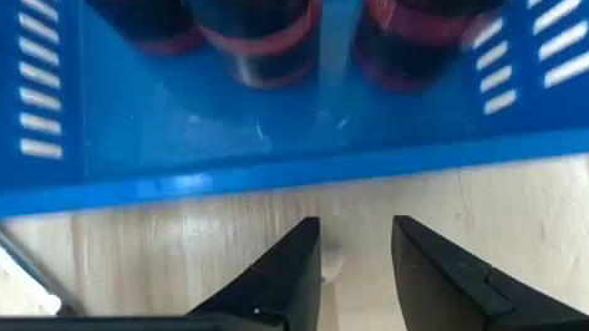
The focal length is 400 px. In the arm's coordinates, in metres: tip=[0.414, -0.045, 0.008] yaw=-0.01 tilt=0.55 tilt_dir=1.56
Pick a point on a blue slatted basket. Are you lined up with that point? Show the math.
Blue slatted basket: at (75, 123)
Where the gripper would land: (357, 235)
Offset right in the picture ≈ -0.087 m
Offset up in the picture ≈ 0.033 m
Picture right, in the arm's axes = (cos(yaw), sin(yaw)) = (cos(-0.01), sin(-0.01)) = (1.000, -0.010)
Picture up, in the arm's axes = (-sin(yaw), cos(yaw)) = (0.010, 1.000)
Move = offset right × picture right + offset up × picture up = -0.087 × (1.000, -0.010) + 0.033 × (0.010, 1.000) = (-0.087, 0.034) m
New position = tip + move = (0.414, -0.045) + (-0.087, 0.034) = (0.327, -0.011) m
Length of the move = √((-0.087)² + 0.034²) = 0.093 m
Lined up (within 0.02 m)? 0.093 ≥ 0.02, so no
